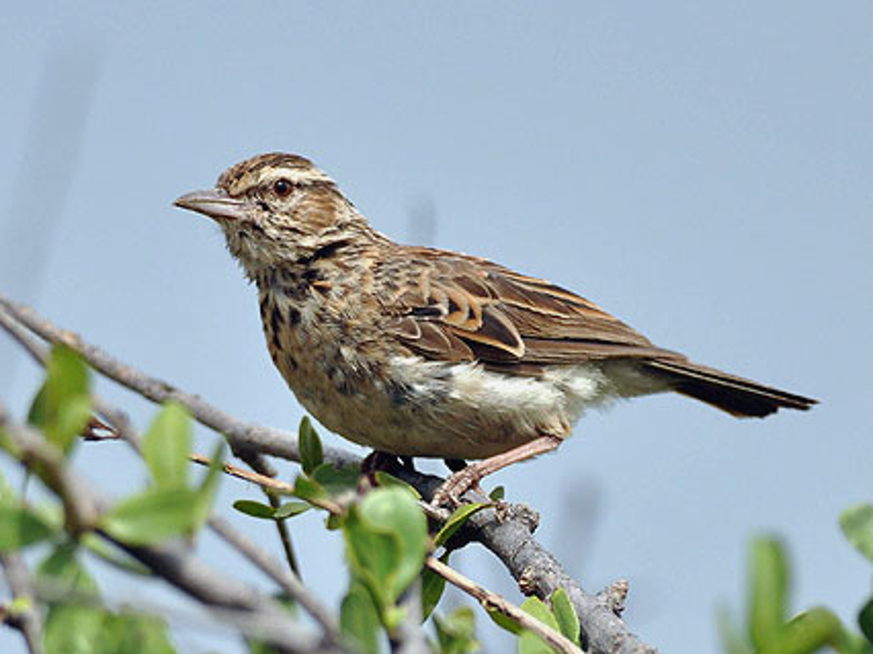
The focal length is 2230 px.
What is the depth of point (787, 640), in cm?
26.4
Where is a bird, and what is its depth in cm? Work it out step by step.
Pixel: (433, 333)
Opposite edges: (175, 203), (808, 406)
Size in the image = √((808 - 175)² + (406 - 203)²) = 665 px
Actual size ≈ 16.8 cm
Distance from the camera = focal length · actual size / size in the image = 2230 · 16.8 / 665 = 56.3 cm
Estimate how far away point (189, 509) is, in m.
0.26
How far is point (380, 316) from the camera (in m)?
0.55
